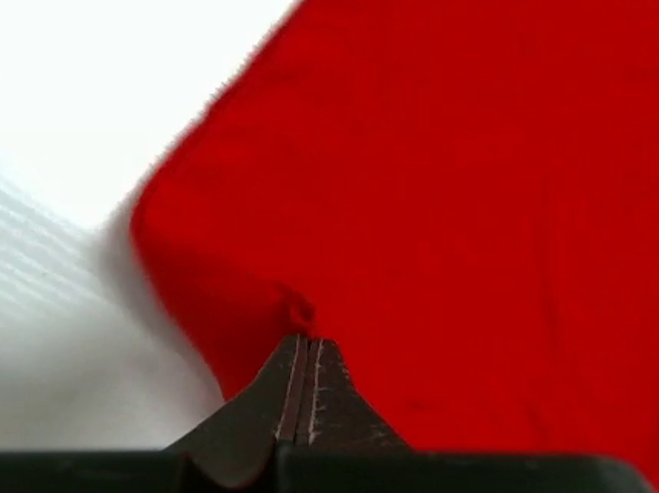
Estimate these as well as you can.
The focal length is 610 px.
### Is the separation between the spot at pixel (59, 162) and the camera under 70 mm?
no

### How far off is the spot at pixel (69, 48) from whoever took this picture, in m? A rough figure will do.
0.16 m

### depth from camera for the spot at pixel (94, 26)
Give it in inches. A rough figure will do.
6 in

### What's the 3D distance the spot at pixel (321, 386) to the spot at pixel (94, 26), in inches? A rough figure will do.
5 in

